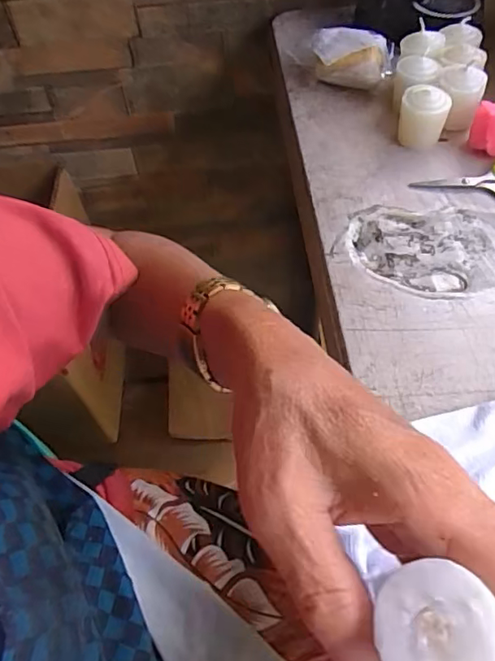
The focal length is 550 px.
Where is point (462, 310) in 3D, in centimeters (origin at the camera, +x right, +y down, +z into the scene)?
(14.0, -1.3, 35.3)

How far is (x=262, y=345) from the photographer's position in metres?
0.20

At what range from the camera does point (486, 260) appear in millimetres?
380

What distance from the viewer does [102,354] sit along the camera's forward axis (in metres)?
0.80

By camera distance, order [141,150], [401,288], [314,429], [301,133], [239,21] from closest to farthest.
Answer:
[314,429], [401,288], [301,133], [239,21], [141,150]

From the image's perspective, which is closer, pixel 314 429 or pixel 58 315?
pixel 314 429

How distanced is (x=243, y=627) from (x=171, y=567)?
0.220 ft

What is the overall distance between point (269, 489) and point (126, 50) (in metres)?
0.65

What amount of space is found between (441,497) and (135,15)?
0.66m

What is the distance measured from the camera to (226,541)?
0.45m

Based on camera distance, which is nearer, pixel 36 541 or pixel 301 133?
pixel 36 541

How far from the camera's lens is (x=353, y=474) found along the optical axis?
0.17 m

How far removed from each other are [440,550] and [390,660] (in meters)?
0.03

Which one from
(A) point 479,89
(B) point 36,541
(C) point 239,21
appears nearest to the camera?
(B) point 36,541

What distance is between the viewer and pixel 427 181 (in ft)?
1.39

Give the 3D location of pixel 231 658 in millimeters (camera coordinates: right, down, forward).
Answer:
(-11, 234, 412)

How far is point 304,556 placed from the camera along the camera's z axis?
16.3 centimetres

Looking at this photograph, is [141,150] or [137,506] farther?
[141,150]

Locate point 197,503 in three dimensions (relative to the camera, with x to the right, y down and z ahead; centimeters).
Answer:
(-4.2, 14.6, 47.7)

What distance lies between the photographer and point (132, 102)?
71.9 centimetres

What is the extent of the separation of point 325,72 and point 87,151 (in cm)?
41.1

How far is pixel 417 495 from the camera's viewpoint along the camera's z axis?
15.9 cm

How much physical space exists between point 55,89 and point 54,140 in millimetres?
80
